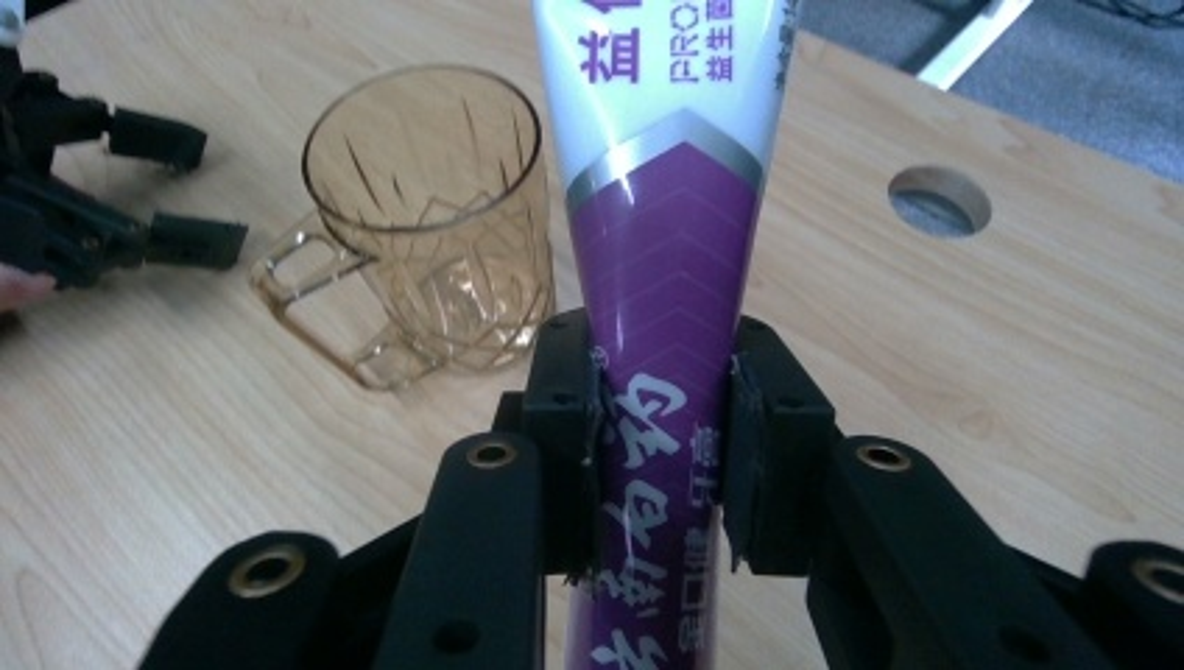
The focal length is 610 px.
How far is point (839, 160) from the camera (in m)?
0.326
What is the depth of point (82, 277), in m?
0.239
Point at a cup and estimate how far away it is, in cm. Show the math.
Position in the image: (425, 174)
Edge pixels: (387, 77), (410, 383)
Apparent size = sqrt((410 - 387)**2 + (383 - 77)**2) = 307 px
Physical size ~ 12.0 cm
Depth = focal length * physical size / apparent size = 610 * 12.0 / 307 = 23.8 cm
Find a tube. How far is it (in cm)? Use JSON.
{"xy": [663, 68], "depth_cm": 7.6}
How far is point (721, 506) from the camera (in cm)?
9.3
